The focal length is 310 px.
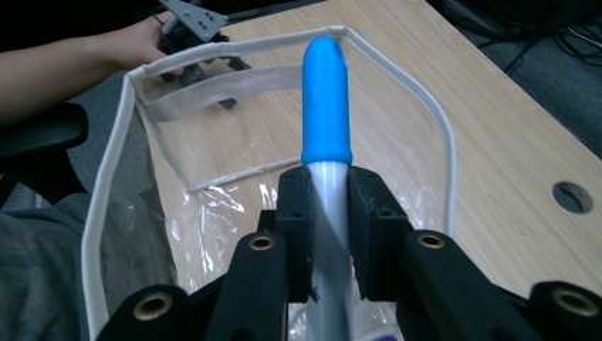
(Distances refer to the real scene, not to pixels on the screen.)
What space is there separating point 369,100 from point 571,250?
0.33m

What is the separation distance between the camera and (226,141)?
463mm

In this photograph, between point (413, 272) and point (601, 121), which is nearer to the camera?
point (413, 272)

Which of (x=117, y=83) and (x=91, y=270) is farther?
(x=117, y=83)

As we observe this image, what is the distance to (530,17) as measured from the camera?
157.2 centimetres

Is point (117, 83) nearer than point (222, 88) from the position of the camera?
No

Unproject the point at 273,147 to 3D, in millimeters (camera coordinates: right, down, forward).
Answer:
(-40, -35, 458)

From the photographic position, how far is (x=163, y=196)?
414 millimetres

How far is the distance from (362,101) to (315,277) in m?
0.44

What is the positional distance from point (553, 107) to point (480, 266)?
1415 mm

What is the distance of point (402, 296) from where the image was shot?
0.252 ft

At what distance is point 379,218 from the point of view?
0.08 meters

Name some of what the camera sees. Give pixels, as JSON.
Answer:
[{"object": "open pouch", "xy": [284, 91]}]

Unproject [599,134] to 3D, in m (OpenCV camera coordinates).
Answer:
(1.261, -0.153, 1.293)

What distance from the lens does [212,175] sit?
43.3cm

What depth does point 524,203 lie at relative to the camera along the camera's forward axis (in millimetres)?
410

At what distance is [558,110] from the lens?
1365mm

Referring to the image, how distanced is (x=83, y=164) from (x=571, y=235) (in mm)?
1447
